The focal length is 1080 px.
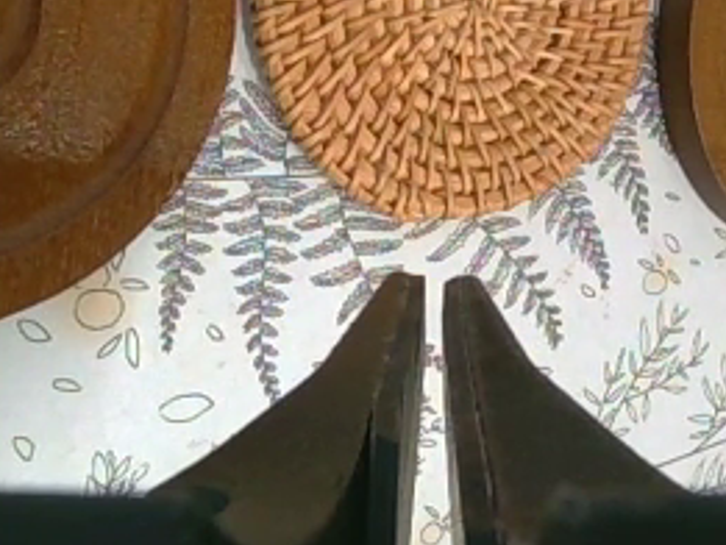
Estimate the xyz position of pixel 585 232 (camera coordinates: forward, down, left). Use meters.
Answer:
(0.257, -0.010, -0.054)

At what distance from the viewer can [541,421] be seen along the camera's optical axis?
0.305 feet

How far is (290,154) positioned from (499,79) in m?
0.050

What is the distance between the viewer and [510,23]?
0.751ft

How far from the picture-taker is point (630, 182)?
0.261 meters

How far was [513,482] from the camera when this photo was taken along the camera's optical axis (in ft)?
0.256

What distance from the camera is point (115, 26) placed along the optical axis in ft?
0.613

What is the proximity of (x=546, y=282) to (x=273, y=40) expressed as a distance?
9.1 centimetres

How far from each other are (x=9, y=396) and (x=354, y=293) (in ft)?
0.229

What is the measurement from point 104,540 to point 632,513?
0.016 m

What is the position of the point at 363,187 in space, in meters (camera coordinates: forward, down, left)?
(0.220, -0.017, 0.000)

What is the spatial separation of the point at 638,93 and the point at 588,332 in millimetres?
60

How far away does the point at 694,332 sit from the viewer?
0.280 meters

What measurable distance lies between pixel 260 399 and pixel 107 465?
1.25 inches

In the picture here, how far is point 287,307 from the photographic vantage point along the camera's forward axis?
0.730ft

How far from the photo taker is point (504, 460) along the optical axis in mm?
84

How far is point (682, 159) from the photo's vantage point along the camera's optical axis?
266 millimetres

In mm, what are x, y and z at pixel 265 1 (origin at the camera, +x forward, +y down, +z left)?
(202, -51, 18)
